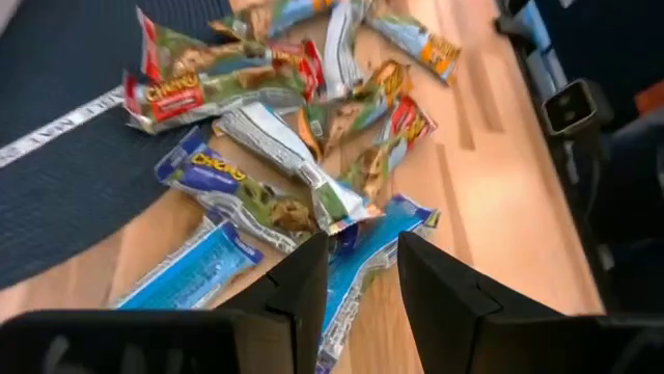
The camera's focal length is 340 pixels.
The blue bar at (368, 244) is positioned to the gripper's right.
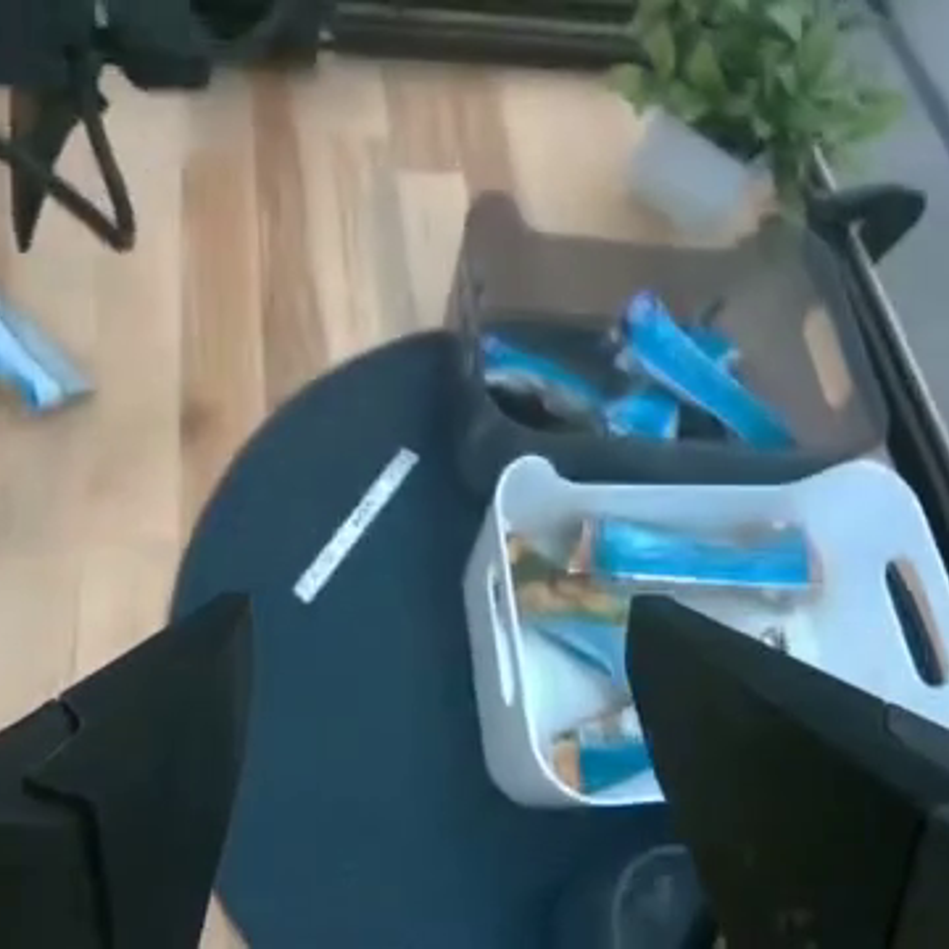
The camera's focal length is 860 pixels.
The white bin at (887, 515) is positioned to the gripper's right.
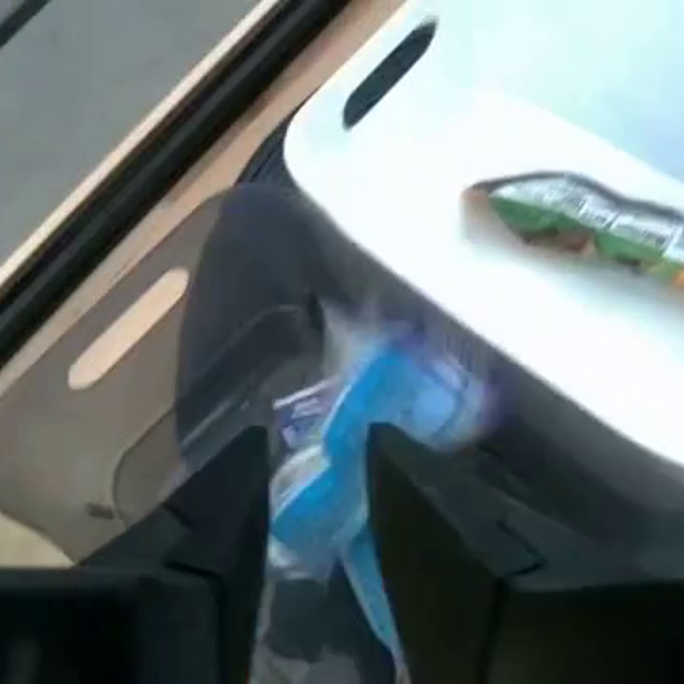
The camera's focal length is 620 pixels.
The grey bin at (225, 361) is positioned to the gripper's left.
